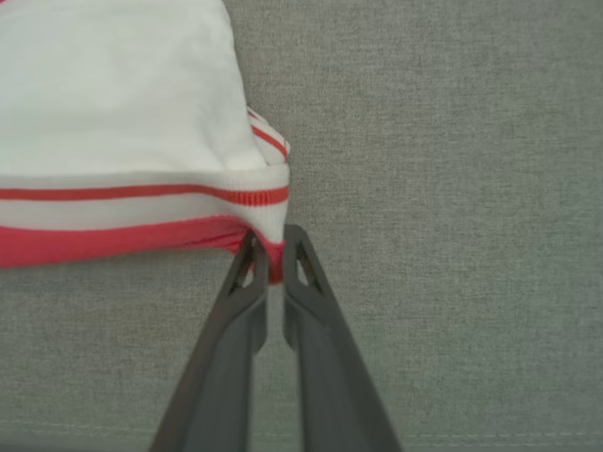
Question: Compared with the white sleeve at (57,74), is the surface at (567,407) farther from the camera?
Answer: yep

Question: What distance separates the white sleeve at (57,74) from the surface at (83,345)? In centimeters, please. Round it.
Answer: 11 centimeters

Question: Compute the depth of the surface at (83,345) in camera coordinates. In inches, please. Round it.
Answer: 6 inches

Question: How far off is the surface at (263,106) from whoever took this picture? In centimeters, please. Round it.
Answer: 16 centimeters

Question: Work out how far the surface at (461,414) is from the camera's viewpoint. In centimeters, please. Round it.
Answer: 16 centimeters

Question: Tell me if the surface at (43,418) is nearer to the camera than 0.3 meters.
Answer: yep

